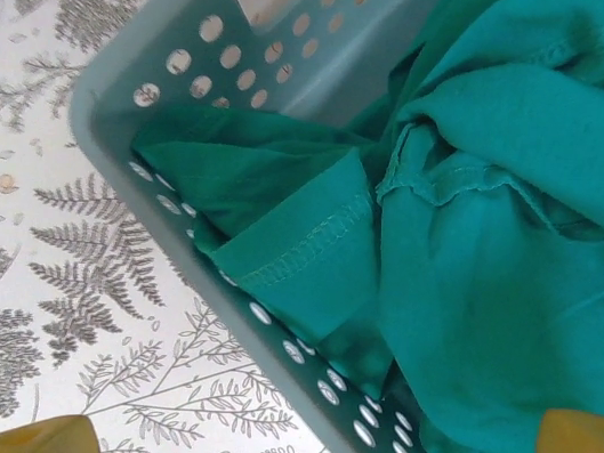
(1) Moving the cloth seen at x=484, y=245 which way, right or left, would make it less off-centre in the picture?
Solution: left
(2) Dragging the cloth seen at x=484, y=245 to the right in the image: toward the centre or away from the centre?
Solution: away from the centre
